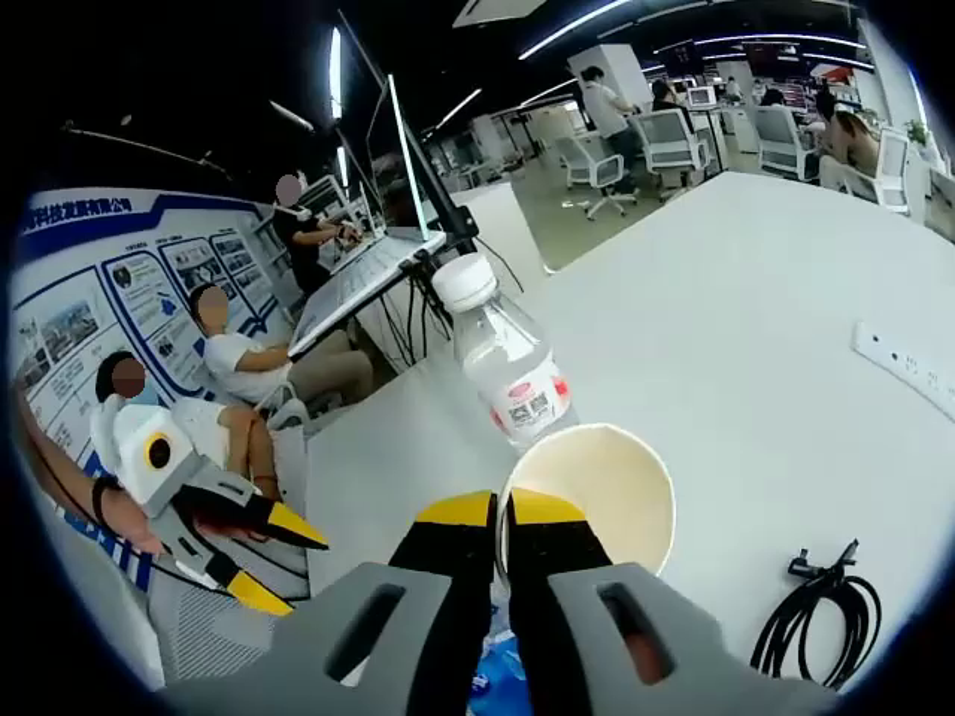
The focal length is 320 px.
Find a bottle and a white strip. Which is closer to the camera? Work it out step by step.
Bottle: pixel (502, 351), depth ≈ 17.0 cm
White strip: pixel (479, 90), depth ≈ 384.2 cm
Depths: 17.0 < 384.2
Closer to the camera: bottle
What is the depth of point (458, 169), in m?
4.631
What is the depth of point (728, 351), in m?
0.239
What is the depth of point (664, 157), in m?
1.983
